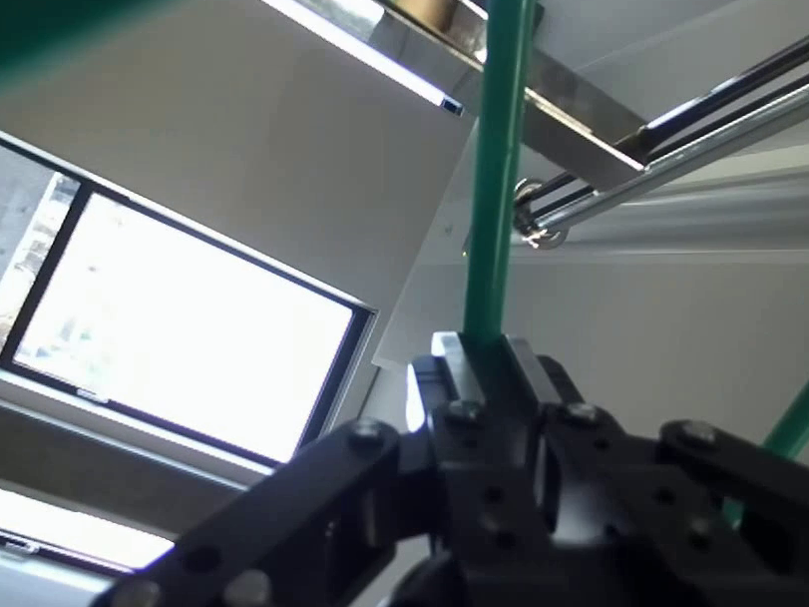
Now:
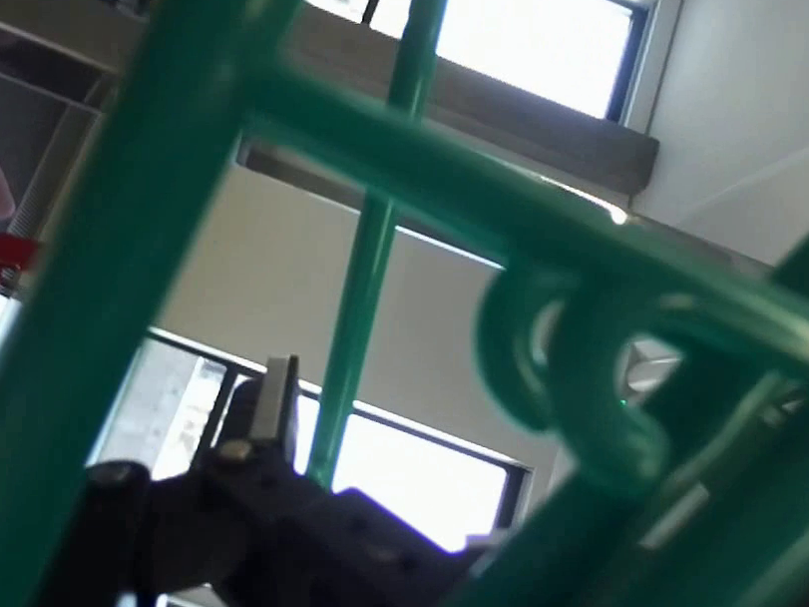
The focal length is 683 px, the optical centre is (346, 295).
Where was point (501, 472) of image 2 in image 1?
[348, 313]
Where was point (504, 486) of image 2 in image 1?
[348, 328]
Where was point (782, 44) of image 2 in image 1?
out of view
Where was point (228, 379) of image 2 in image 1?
[80, 201]
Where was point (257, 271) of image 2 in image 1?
[119, 86]
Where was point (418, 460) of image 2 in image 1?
[273, 297]
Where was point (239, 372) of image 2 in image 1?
[95, 192]
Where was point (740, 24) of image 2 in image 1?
out of view
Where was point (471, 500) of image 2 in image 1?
[319, 337]
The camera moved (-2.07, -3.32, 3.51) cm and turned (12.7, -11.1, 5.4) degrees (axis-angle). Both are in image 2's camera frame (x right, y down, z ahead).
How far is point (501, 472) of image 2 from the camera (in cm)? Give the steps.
In image 1: (348, 313)
Lens distortion: small
Without the rotation = (348, 313) rotated by (-12.7, 11.1, -5.4) degrees = (494, 463)
Disparity in y = 463 - 472 = -9 px, too small to triangulate
Estimated depth ≈ 360.1 cm
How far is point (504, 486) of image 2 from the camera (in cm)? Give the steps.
In image 1: (348, 328)
Lens distortion: small
Without the rotation = (348, 328) rotated by (-12.7, 11.1, -5.4) degrees = (496, 480)
Disparity in x = 496 - 504 = -8 px, too small to triangulate
Estimated depth ≈ 358.9 cm
